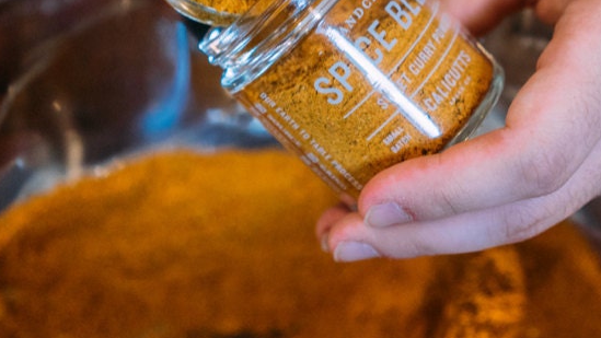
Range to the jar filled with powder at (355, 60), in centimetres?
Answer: 31.3 centimetres
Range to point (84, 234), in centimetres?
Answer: 42.0 centimetres
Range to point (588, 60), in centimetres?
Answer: 32.5 centimetres
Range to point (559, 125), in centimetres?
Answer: 31.6 centimetres
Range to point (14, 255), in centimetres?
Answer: 41.1 centimetres
